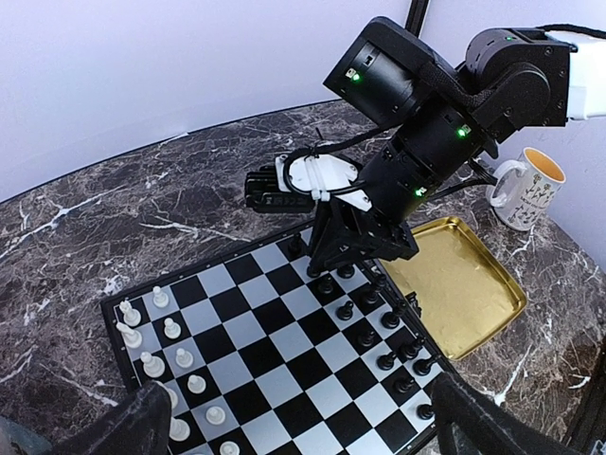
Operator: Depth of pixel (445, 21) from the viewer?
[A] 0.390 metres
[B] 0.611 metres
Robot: B
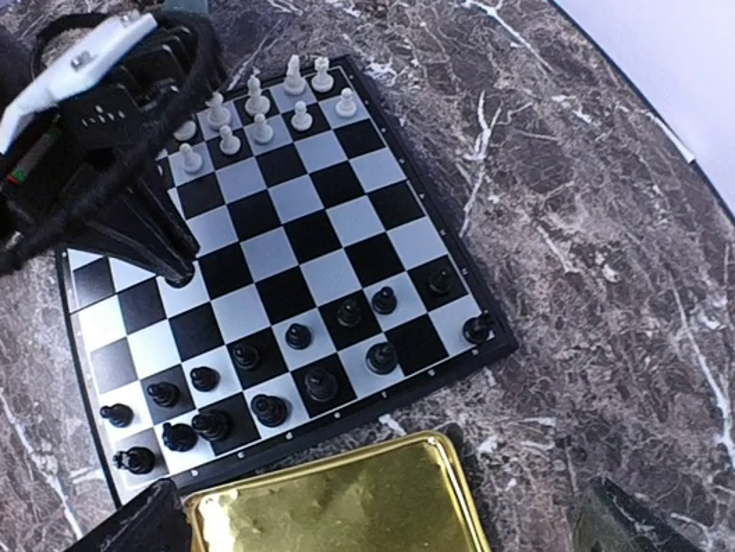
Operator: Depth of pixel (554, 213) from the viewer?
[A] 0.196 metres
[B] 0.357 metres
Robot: B
